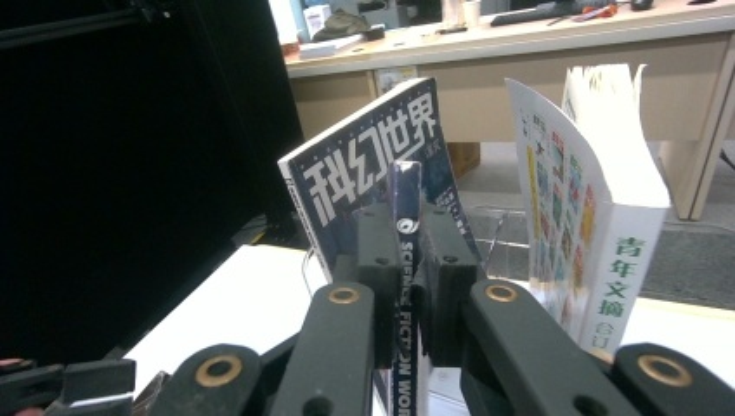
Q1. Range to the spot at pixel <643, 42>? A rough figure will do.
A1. 1.2 meters

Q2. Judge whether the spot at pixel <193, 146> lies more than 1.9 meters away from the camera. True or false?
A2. false

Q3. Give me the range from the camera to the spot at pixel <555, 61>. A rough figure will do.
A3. 1.3 meters

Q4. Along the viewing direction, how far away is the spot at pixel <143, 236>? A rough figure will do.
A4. 1.3 meters

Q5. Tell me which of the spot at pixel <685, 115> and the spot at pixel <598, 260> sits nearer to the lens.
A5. the spot at pixel <598, 260>

